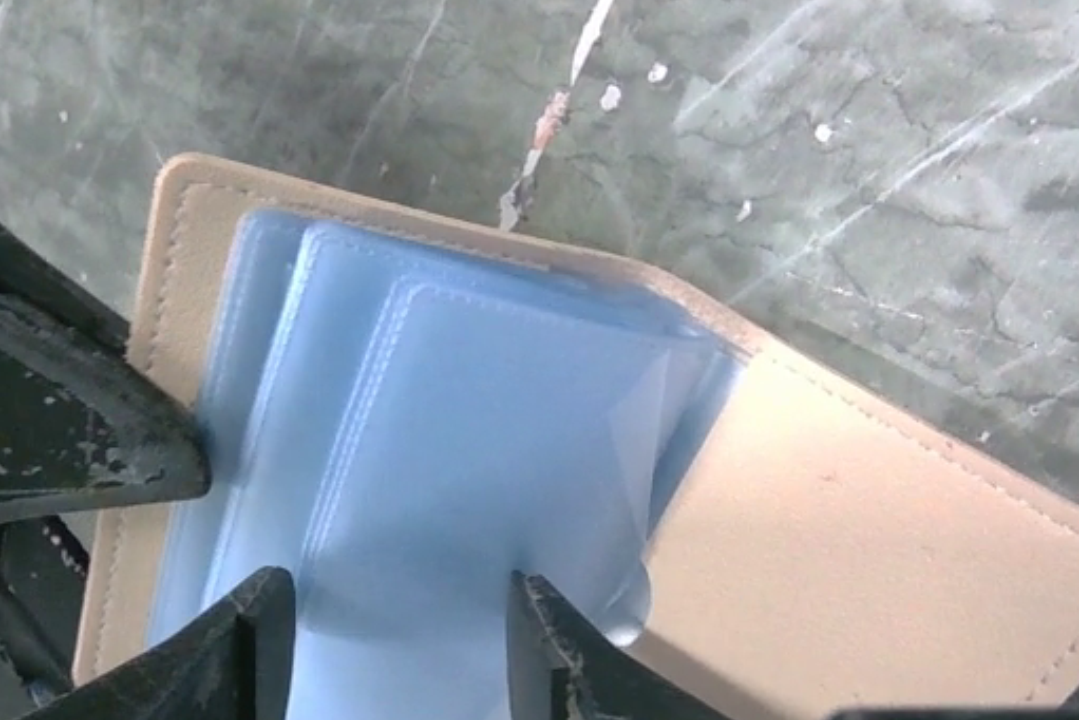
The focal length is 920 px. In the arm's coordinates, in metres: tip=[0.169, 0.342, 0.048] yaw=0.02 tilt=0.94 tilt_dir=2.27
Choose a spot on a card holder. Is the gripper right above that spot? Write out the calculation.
Card holder: at (868, 575)
Going straight down, the gripper lands at: (399, 592)
Offset right in the image: about 0.061 m
Offset up in the image: about 0.007 m
Image right, in the arm's axes = (cos(yaw), sin(yaw)) = (cos(0.02), sin(0.02)) = (1.000, 0.020)
Image up, in the arm's axes = (-sin(yaw), cos(yaw)) = (-0.020, 1.000)
Move = offset right * image right + offset up * image up = 0.061 * (1.000, 0.020) + 0.007 * (-0.020, 1.000) = (0.061, 0.008) m
Target = tip + move = (0.169, 0.342) + (0.061, 0.008) = (0.230, 0.350) m
Distance to move = sqrt(0.061^2 + 0.008^2) = 0.062 m
Lined up (within 0.02 m)? 0.062 >= 0.02, so no
